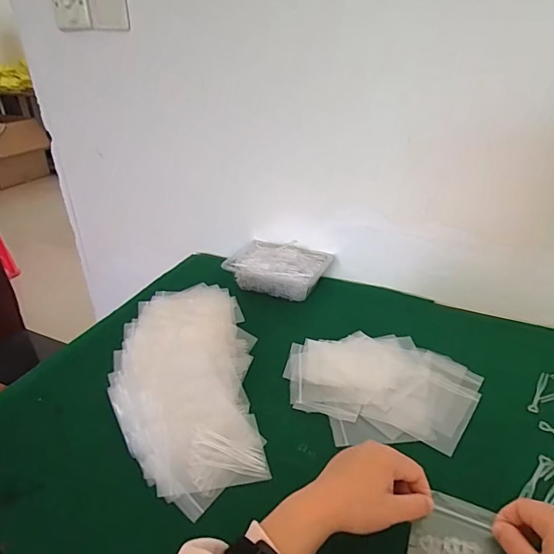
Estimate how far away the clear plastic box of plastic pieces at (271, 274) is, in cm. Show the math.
Edges: (226, 258), (318, 279)
Physical size: about 17.8 cm
Size in pixels = sqrt((318 - 226)^2 + (279 - 258)^2) = 94 px
Focal length: about 440 px
Distance from the camera = focal length * physical size / size in pixels = 440 * 17.8 / 94 = 83.3 cm
